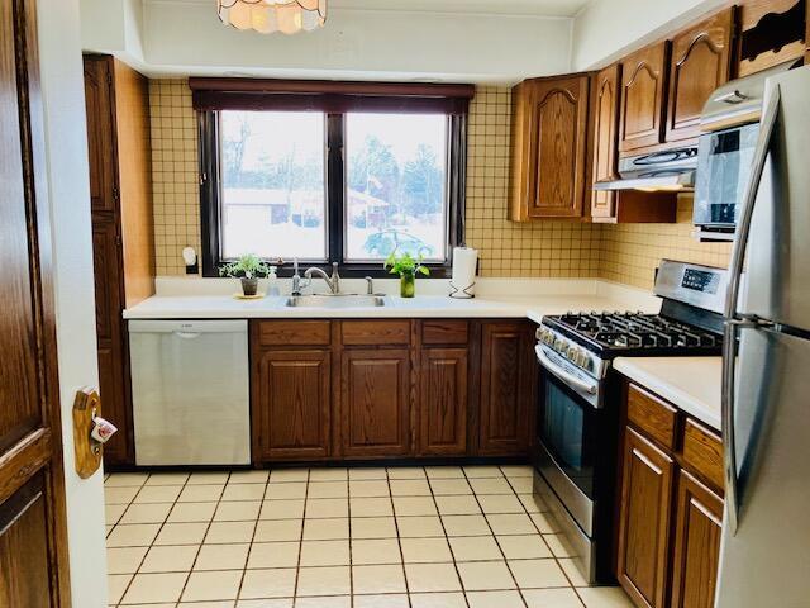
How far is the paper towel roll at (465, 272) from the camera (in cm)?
395.1
